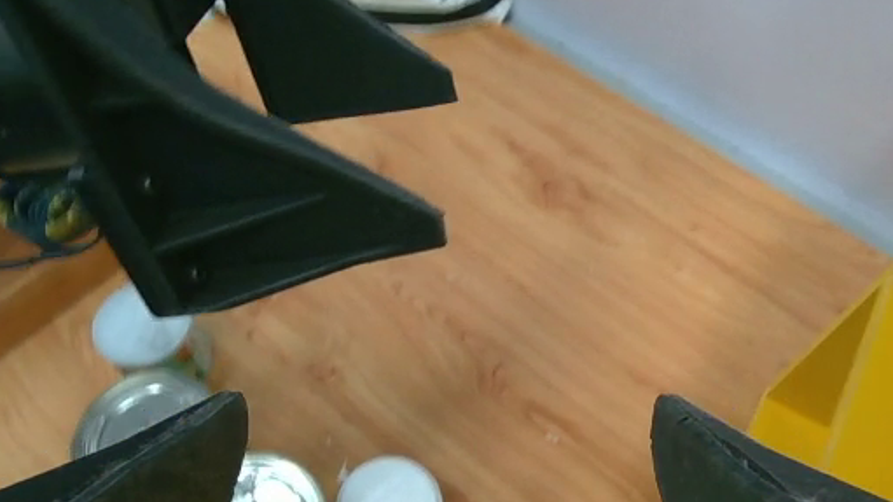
Q: If every pixel's x is replaced by the image width minus x, which side of the silver-topped can at (144, 397) does the white plastic lid at (388, 501) land on, right or left?
A: Left
Q: After rotating the picture half a turn, is the white plastic lid at (388, 501) on the right or left of the silver-topped can at (144, 397)?
A: Left
